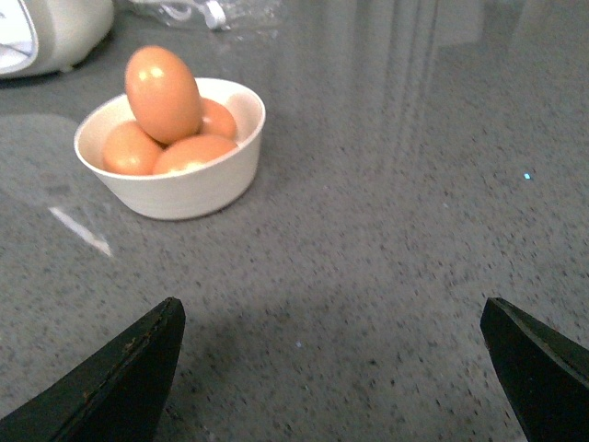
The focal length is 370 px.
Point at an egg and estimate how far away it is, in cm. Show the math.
Position in the image: (160, 85)
Endpoints: (129, 105), (195, 80)
Span in the image = √((195 − 129)² + (105 − 80)²) = 71 px
True span ≈ 4.0 cm
Depth = focal length × true span ÷ span in the image = 370 × 4.0 ÷ 71 = 20.8 cm
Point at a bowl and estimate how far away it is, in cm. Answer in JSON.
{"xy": [189, 193], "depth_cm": 20.6}
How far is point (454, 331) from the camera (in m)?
0.171
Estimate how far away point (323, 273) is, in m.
0.199
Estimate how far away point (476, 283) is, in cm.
19.0
